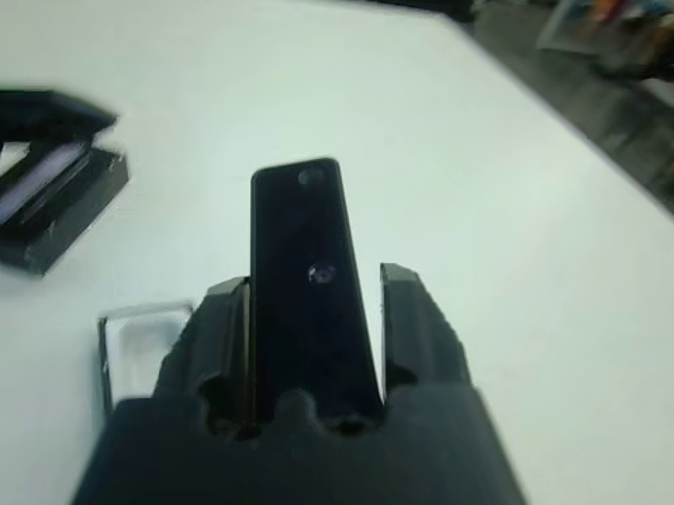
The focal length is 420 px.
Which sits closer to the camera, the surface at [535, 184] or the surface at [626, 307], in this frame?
The surface at [626, 307].
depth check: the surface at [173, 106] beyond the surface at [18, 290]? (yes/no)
Yes.
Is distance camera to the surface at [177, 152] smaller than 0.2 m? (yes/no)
No.
